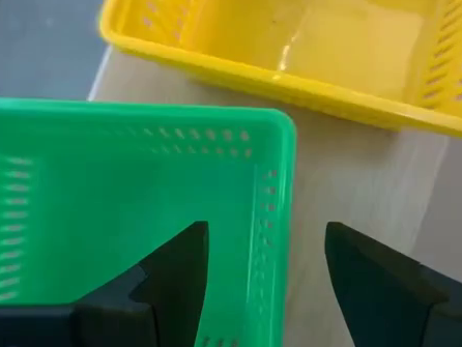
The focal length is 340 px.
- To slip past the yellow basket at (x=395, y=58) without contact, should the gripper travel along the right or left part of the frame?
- Left.
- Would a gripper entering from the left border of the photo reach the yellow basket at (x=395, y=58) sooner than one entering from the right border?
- No.
